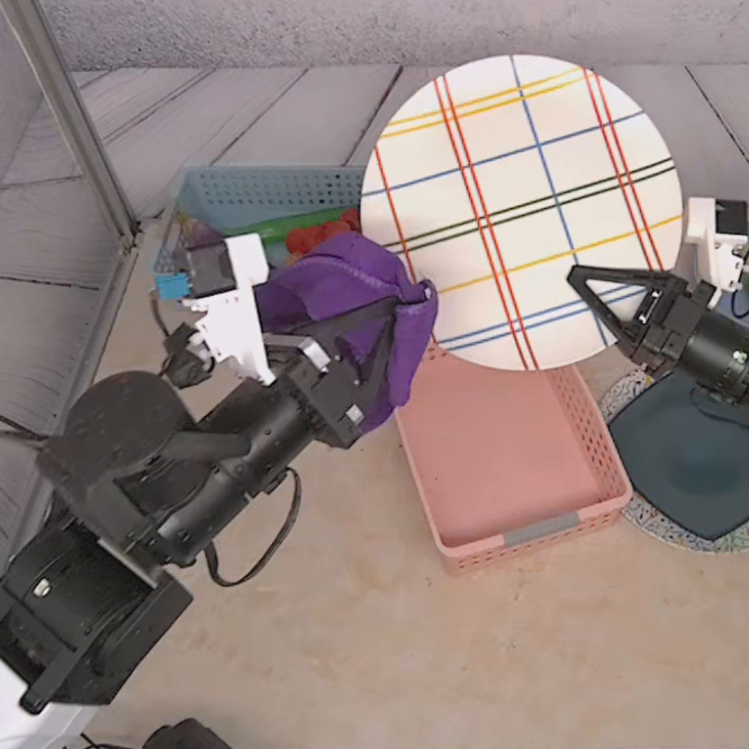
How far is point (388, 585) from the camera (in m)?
0.896
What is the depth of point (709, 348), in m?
0.622
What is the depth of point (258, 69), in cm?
108.6
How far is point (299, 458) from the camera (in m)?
0.528
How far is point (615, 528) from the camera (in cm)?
92.4
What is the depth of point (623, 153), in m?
0.681
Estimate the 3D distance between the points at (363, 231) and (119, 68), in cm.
60.7
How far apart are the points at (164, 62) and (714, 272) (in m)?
0.771
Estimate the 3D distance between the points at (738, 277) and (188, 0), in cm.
73.4
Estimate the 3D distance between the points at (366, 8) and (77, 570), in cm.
75.6
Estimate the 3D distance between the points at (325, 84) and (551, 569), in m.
0.650
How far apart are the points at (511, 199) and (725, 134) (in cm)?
59.6
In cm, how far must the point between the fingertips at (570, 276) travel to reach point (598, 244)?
3.4
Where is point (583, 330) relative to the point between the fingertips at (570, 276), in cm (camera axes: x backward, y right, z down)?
0.8, 0.9, 4.2
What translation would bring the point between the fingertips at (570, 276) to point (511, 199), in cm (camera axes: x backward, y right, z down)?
-0.7, -4.7, -6.1
